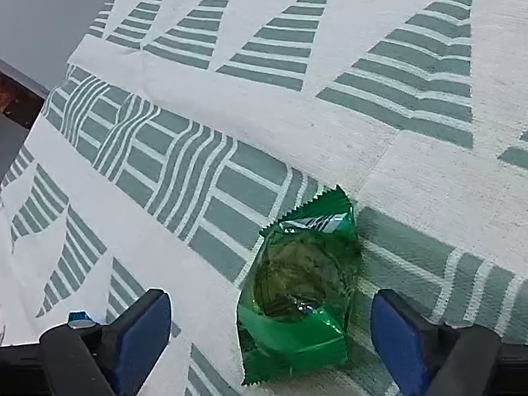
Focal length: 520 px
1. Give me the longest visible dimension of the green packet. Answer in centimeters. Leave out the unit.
5.4
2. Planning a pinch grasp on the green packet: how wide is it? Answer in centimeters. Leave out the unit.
3.2
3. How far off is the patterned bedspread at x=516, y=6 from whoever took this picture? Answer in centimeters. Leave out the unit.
15.9
